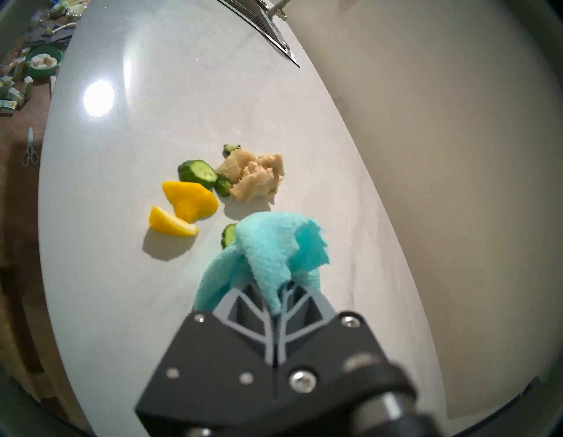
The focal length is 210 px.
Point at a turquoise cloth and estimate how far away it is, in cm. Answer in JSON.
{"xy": [278, 248], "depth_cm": 8.7}
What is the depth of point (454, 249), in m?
0.754
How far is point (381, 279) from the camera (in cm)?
41.2
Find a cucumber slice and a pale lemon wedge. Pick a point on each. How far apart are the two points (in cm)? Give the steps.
Cucumber slice: at (196, 170), depth ≈ 15.3 cm
Pale lemon wedge: at (163, 222), depth ≈ 11.7 cm
Gap across the image ≈ 3.7 cm
Depth gap = 15.3 - 11.7 = 3.6 cm
Distance = √(gap across the image² + depth gap²) = √(3.7² + 3.6²) = 5.2 cm
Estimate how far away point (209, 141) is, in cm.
18.7
